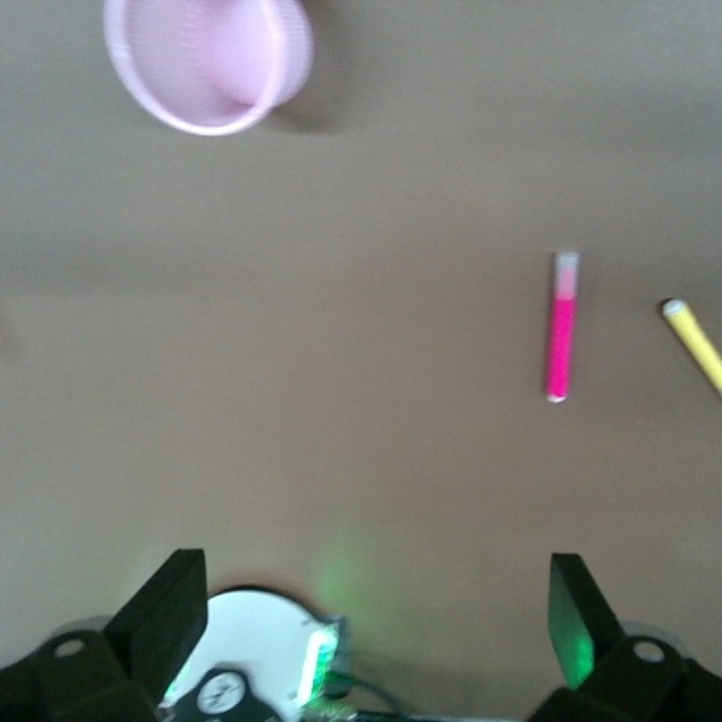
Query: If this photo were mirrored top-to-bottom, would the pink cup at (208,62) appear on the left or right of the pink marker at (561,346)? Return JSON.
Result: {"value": "left"}
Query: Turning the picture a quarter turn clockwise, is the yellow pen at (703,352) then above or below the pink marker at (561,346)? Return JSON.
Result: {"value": "below"}
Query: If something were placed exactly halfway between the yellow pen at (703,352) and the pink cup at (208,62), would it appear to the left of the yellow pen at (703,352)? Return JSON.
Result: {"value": "yes"}
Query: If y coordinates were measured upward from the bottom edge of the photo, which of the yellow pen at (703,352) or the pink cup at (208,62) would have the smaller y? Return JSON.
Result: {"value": "the yellow pen"}
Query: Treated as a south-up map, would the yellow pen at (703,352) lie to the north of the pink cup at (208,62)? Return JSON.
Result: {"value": "yes"}
